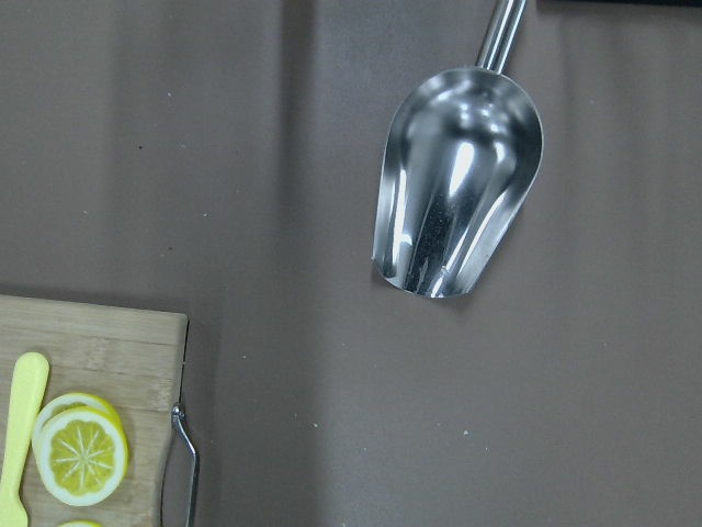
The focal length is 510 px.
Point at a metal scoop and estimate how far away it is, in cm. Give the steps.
Location: (464, 145)
Edge pixels: (391, 128), (538, 163)
Size in pixels = sqrt((538 - 391)**2 + (163 - 128)**2) = 151 px
Actual size ~ 9.9 cm
Distance = focal length * actual size / size in pixels = 510 * 9.9 / 151 = 33.4 cm
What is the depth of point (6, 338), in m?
0.352
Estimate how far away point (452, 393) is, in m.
0.354
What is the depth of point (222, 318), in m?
0.362
